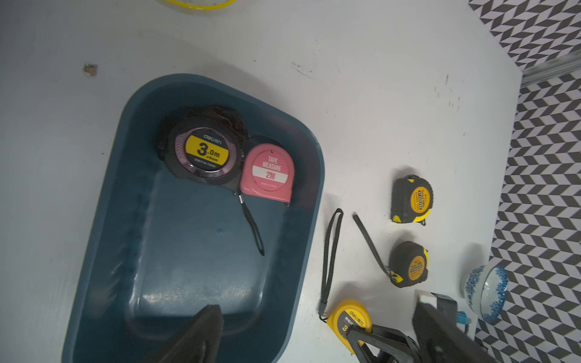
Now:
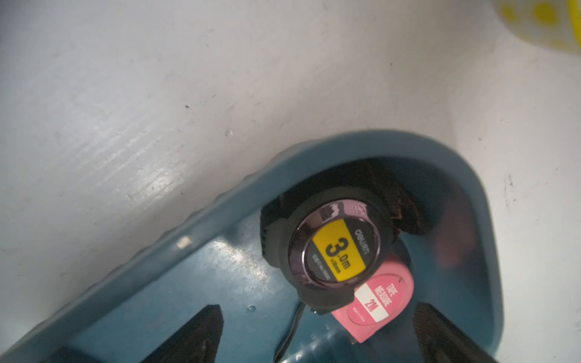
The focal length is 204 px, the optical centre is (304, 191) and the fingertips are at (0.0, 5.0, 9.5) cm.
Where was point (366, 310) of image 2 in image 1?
[271, 180]
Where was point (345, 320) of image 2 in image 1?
[263, 192]
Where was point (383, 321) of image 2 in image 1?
[288, 180]
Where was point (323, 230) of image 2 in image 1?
[187, 144]
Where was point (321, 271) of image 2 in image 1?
[206, 164]
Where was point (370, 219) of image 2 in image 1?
[205, 127]
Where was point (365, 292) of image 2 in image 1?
[258, 170]
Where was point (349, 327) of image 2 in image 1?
[270, 195]
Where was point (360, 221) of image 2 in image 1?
[200, 130]
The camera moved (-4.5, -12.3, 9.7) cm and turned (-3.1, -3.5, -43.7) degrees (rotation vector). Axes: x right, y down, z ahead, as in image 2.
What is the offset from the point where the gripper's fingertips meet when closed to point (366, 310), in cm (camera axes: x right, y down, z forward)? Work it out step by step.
Same point in image 1: (271, 180)
Lens distortion: small
Without the rotation = (271, 180) rotated by (3.1, 3.5, 43.7) degrees = (303, 155)
Disparity in y = 155 - 310 = -155 px
Pixels from centre = 155 - 191 = -36 px
Depth = (focal length · move down - pixels from centre · move ahead) / disparity = (204 · (-12.3) - (-36) · 9.7) / (-155) = (-2509.2 - (-349.2)) / (-155) = -2160 / (-155) = 13.9 cm
Right of the camera ≈ 4.2 cm
Down from the camera ≈ 7.6 cm
Offset = (right, down, depth) - fingertips = (4.2, 7.6, 13.9) - (0.0, 5.0, 9.5) = (4.2, 2.6, 4.4) cm
Between the fingers? no
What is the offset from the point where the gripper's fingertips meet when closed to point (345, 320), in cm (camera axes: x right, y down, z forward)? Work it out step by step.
Same point in image 1: (263, 192)
Lens distortion: small
Without the rotation = (263, 192) rotated by (3.1, 3.5, 43.7) degrees = (289, 158)
Disparity in y = 158 - 320 = -162 px
Pixels from centre = 158 - 191 = -33 px
Depth = (focal length · move down - pixels from centre · move ahead) / disparity = (204 · (-12.3) - (-33) · 9.7) / (-162) = (-2509.2 - (-320.1)) / (-162) = -2189.1 / (-162) = 13.5 cm
Right of the camera ≈ 2.7 cm
Down from the camera ≈ 8.0 cm
Offset = (right, down, depth) - fingertips = (2.7, 8.0, 13.5) - (0.0, 5.0, 9.5) = (2.7, 3.0, 4.0) cm
Between the fingers? no
